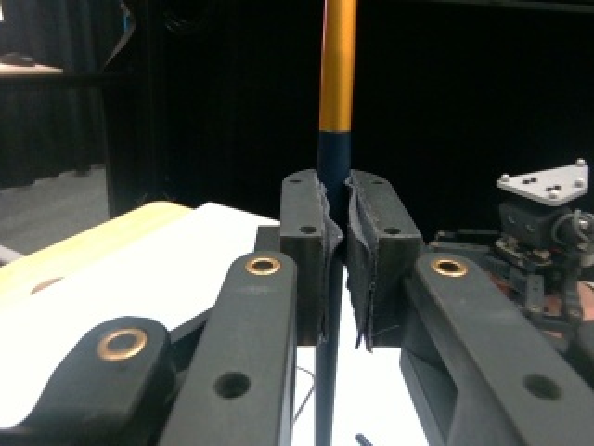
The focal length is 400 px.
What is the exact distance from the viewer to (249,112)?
1.183m

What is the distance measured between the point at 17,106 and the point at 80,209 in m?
0.593

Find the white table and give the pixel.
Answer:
(142,279)

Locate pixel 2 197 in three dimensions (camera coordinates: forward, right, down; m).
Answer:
(2.089, -1.516, -0.129)

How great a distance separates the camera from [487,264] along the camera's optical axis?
0.323 m

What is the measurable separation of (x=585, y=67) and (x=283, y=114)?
71.4cm

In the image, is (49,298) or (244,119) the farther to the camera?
(244,119)

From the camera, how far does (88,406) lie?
0.156 ft

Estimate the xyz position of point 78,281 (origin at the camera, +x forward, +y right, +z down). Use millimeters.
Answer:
(407, -219, 59)

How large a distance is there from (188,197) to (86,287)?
103.0 centimetres

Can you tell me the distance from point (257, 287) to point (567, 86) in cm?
102.3

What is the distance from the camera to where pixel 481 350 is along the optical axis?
0.179 feet

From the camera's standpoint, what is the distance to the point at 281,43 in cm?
108.6

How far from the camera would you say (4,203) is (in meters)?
2.031

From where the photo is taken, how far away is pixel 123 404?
48mm

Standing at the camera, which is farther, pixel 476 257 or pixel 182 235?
pixel 182 235

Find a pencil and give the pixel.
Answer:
[338, 91]

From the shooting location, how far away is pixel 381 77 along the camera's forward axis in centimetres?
97.8
